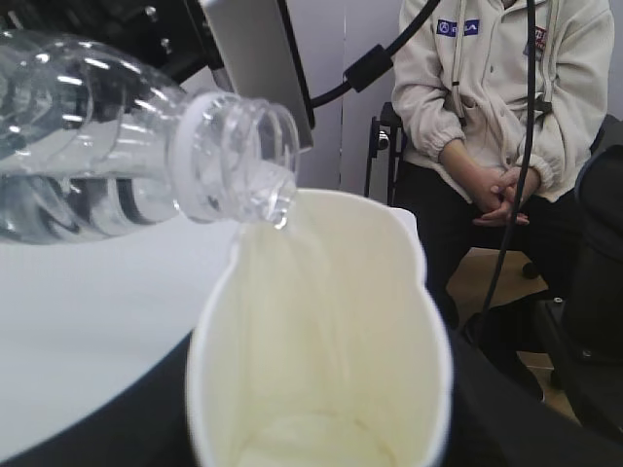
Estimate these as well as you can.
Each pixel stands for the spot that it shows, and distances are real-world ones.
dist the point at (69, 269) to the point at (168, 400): 52.8 cm
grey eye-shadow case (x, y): Not in view
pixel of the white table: (88, 332)
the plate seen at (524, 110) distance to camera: No plate in this image
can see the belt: Nope
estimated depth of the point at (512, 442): 6.5 cm
